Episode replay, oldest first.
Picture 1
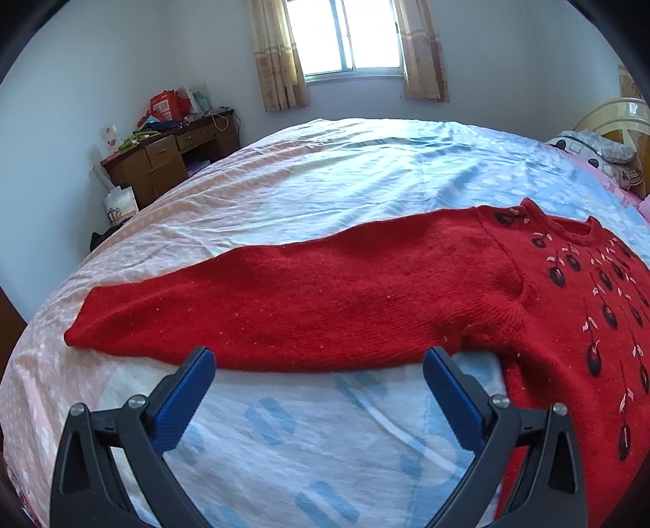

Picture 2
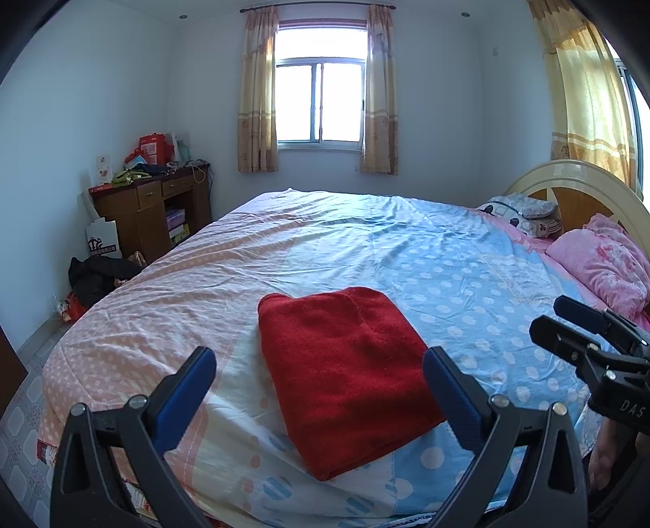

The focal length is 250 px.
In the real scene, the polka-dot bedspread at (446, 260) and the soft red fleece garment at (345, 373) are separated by 54.6 centimetres, point to point.
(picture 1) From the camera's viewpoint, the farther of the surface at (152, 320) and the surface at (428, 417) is the surface at (152, 320).
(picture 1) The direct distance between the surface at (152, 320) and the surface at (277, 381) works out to 12.6 centimetres.
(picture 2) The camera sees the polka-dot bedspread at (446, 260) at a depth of 66.6 centimetres.
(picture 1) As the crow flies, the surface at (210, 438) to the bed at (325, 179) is 38.0 centimetres.
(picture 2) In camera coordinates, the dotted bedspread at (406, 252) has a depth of 70.1 centimetres.
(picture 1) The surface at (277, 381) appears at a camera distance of 13.5 centimetres.
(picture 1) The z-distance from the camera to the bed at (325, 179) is 39.4 centimetres.
